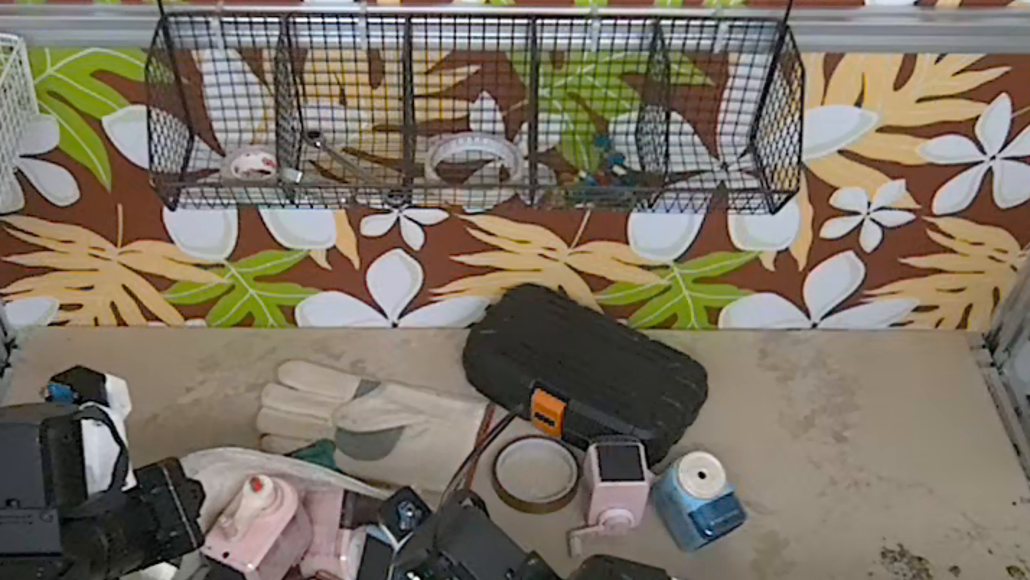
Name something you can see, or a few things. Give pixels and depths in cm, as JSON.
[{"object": "blue pencil sharpener", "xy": [698, 504], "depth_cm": 100.7}, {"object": "black hard case", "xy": [639, 394], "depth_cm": 109.5}, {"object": "brown tape roll", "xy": [534, 472], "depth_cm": 109.2}, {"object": "large pink pencil sharpener", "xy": [257, 528], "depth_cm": 84.5}]
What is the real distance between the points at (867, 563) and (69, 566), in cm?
76.8
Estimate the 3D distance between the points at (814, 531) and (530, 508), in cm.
29.6
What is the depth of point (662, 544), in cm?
106.1
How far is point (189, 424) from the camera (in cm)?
116.3
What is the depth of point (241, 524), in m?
0.835
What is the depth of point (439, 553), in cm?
63.3
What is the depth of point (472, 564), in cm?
63.2
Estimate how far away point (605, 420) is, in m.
1.077
